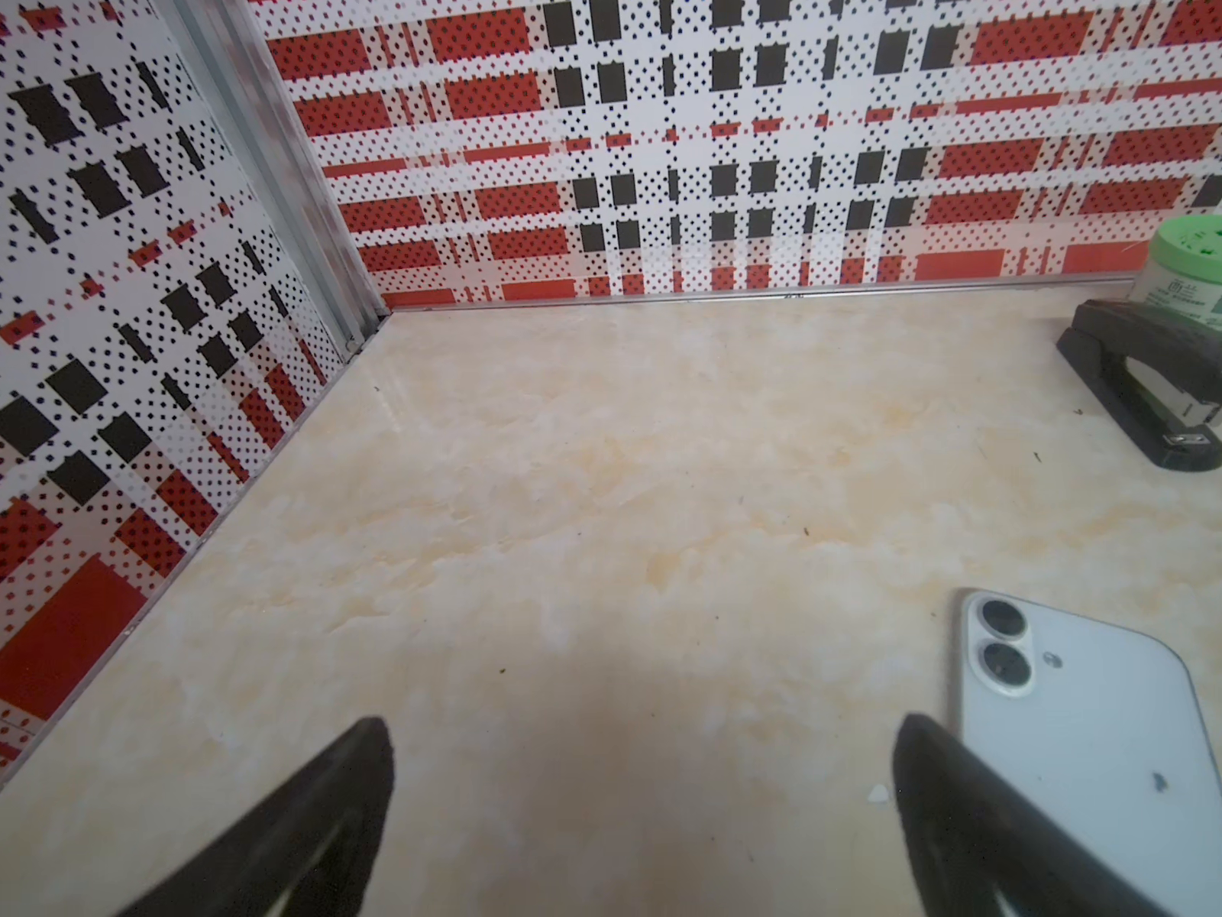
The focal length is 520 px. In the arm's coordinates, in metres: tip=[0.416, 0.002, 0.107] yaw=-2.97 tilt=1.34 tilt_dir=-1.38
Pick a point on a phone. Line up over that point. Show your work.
Phone: at (1081, 711)
Spot straight below the gripper: (672, 894)
Offset right in the image: about 0.142 m
Offset up in the image: about 0.040 m
Image right, in the arm's axes = (cos(yaw), sin(yaw)) = (cos(-2.97), sin(-2.97)) = (-0.985, -0.171)
Image up, in the arm's axes = (-sin(yaw), cos(yaw)) = (0.171, -0.985)
Move = offset right * image right + offset up * image up = 0.142 * (-0.985, -0.171) + 0.040 * (0.171, -0.985) = (-0.133, -0.064) m
Goal = tip + move = (0.416, 0.002) + (-0.133, -0.064) = (0.283, -0.062) m
Length of the move = sqrt((-0.133)^2 + (-0.064)^2) = 0.148 m
Lined up before moving (within 0.02 m)? 0.148 >= 0.02, so no
